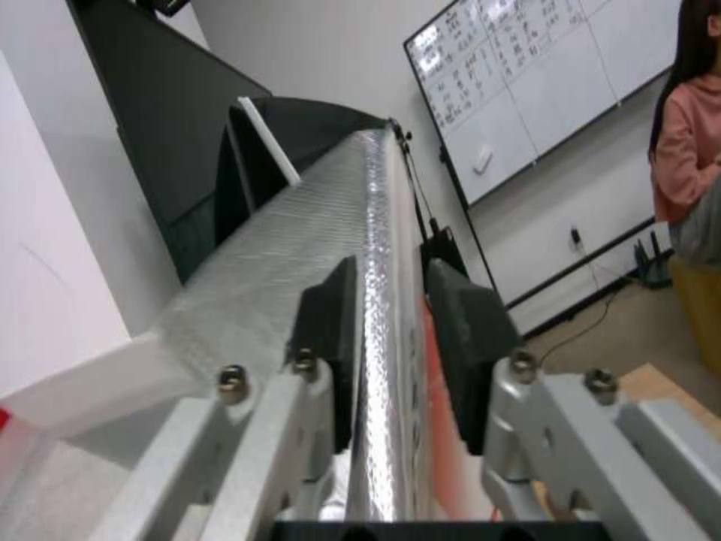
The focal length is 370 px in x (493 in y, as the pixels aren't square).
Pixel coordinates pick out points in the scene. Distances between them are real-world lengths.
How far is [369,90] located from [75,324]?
2.082m

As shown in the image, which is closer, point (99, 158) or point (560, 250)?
point (99, 158)

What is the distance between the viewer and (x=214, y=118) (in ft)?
3.540

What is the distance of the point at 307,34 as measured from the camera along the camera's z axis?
248.4 cm

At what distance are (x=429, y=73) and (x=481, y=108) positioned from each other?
35.2 centimetres

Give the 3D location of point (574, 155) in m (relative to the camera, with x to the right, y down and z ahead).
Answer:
(1.422, -0.583, 2.446)

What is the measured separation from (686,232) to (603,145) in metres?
1.261

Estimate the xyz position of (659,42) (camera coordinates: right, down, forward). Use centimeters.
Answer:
(163.6, -94.4, 199.5)

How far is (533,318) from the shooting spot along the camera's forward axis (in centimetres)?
262.8

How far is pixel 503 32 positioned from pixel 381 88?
786 millimetres

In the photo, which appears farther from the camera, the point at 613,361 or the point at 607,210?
the point at 607,210

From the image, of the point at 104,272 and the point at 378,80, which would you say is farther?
the point at 378,80

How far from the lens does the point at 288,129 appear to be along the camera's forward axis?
106.0cm

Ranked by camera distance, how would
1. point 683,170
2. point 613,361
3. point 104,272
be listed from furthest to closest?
point 613,361
point 683,170
point 104,272

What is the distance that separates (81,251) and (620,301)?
2.799 m

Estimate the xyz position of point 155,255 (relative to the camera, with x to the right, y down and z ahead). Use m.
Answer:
(-0.504, -0.027, 0.881)

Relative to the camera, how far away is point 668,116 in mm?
1301

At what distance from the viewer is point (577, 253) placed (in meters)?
2.530

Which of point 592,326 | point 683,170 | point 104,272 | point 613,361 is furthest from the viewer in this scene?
point 592,326

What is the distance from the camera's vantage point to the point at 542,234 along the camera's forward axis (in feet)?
8.369

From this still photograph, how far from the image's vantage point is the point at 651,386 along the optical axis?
0.550 meters

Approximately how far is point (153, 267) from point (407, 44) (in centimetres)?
185.7

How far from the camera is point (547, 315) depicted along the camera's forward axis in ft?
8.563
